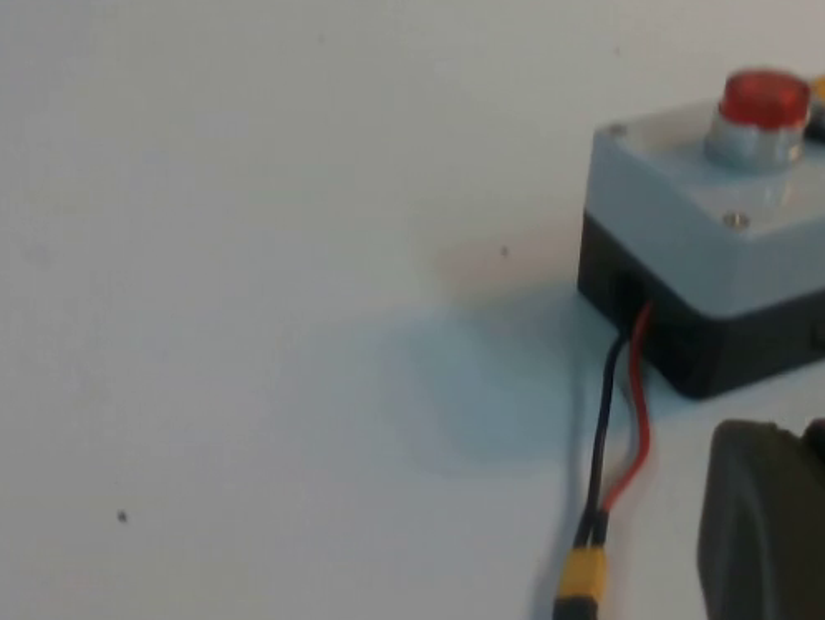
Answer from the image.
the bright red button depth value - 11 inches
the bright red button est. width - 1 inch
